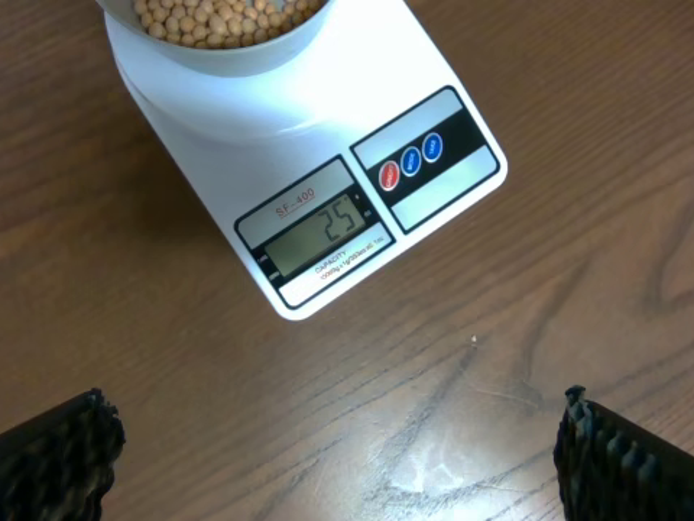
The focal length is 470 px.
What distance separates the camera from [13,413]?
243 millimetres

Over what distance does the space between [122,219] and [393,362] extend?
0.556 feet

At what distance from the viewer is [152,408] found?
0.249 meters

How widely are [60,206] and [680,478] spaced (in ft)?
0.934

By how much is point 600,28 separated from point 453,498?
11.61 inches

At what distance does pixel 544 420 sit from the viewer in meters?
0.265

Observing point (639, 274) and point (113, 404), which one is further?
point (639, 274)

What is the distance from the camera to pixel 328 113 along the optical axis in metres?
0.244

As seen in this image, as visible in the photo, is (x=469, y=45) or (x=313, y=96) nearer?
(x=313, y=96)

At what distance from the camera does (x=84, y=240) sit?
0.833 feet

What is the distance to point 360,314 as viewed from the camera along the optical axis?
262 millimetres

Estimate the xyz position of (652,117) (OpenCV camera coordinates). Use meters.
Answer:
(0.188, -0.088, 0.289)

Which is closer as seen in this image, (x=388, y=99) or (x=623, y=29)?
(x=388, y=99)

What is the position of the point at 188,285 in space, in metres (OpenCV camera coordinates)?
(-0.087, 0.014, 0.256)

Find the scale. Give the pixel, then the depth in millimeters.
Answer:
(308, 117), 238 millimeters

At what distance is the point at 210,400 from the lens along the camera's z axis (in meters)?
0.252

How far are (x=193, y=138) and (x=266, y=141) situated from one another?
37mm

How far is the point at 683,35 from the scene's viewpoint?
296 millimetres
